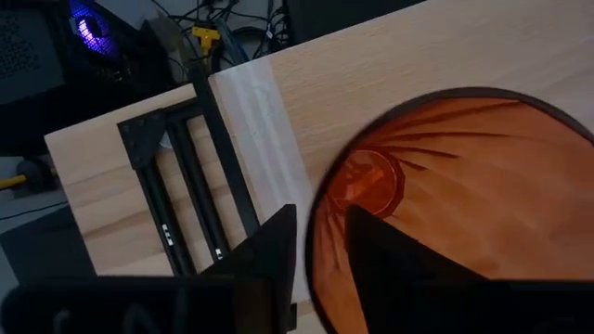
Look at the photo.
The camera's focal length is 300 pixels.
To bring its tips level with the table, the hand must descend 122 millimetres.
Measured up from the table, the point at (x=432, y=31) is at 0 millimetres.
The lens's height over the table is 229 millimetres.
